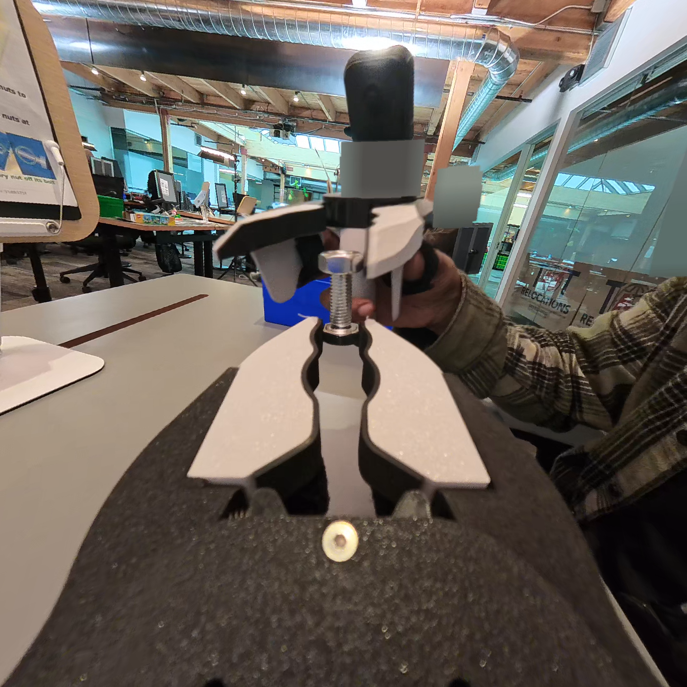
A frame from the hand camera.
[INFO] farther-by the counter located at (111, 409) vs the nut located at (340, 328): 16 cm
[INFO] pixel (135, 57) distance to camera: 379 cm
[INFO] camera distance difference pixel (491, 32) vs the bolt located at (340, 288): 263 cm
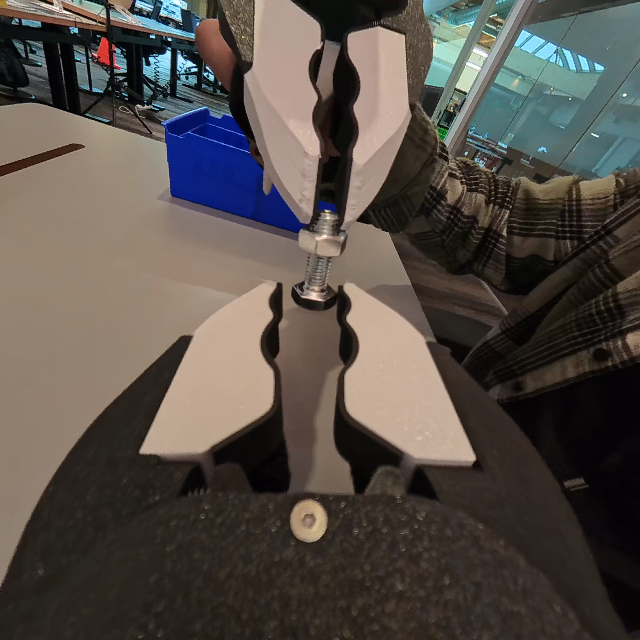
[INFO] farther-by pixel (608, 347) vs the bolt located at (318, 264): 15 cm
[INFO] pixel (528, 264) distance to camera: 36 cm
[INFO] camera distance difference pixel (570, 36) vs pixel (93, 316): 270 cm
